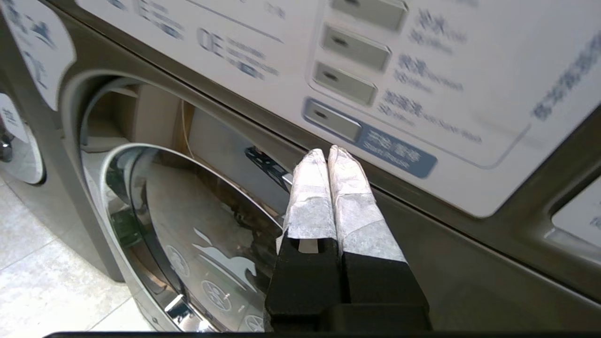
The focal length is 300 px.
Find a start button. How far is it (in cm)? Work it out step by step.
Position in the image: (332, 124)
Edge pixels: (305, 108), (359, 135)
Size in pixels = √((359 - 305)² + (135 - 108)²) = 60 px
Real size ≈ 3.0 cm
Distance = focal length × real size / size in pixels = 300 × 3.0 / 60 = 15.0 cm
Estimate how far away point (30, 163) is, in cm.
63.3
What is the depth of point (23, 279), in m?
0.901
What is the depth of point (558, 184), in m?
0.114
